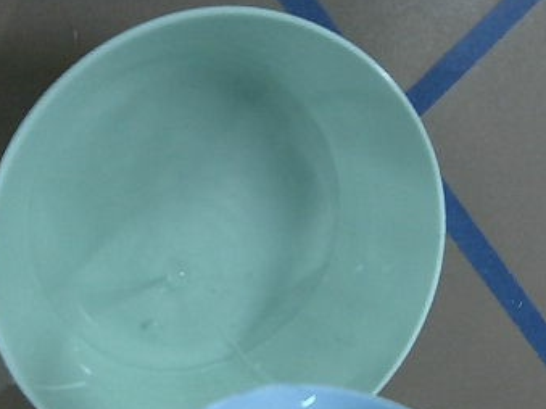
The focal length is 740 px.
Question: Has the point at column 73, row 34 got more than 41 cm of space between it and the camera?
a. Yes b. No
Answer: b.

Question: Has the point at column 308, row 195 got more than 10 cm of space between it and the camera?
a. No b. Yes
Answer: b.

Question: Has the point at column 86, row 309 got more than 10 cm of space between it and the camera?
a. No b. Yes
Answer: b.

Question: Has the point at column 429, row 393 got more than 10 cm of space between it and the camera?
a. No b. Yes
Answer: b.

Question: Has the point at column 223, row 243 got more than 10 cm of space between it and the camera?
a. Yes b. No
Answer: a.

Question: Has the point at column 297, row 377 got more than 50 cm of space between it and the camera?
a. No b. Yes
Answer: a.

